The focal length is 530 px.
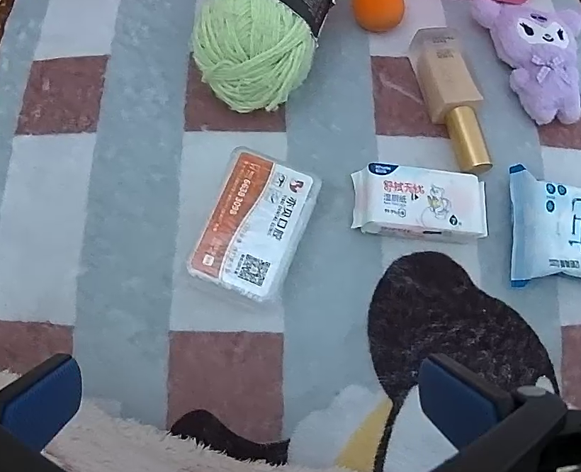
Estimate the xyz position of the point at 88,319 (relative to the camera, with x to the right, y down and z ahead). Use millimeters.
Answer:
(-127, 53, 314)

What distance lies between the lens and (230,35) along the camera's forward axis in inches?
11.97

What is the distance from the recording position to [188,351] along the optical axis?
0.314 m

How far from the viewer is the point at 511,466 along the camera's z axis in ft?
0.230

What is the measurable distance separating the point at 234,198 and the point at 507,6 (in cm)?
26.8

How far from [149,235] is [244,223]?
0.069 meters

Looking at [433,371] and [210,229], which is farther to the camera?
[210,229]

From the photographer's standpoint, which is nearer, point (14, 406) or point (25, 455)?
point (25, 455)

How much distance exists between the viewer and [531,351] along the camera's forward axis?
328 mm

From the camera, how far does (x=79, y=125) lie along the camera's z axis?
350 millimetres

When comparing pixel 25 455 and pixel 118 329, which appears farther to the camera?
pixel 118 329

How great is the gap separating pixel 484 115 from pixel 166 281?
25.7cm

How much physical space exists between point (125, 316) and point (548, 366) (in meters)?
0.283

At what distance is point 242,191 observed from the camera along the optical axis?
1.020ft

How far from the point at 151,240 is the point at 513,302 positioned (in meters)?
0.244

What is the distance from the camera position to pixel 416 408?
0.314 meters

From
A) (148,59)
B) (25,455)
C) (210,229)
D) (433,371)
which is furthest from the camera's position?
(148,59)

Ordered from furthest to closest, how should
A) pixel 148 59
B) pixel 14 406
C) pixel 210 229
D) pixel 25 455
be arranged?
pixel 148 59 → pixel 210 229 → pixel 14 406 → pixel 25 455

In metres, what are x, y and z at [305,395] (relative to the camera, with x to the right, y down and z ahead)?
(0.010, 0.096, 0.312)

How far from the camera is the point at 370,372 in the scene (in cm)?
31.9

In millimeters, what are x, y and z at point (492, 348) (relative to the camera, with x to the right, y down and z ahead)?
(134, 73, 328)

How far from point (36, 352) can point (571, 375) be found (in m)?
0.360

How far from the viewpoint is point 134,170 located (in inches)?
13.51
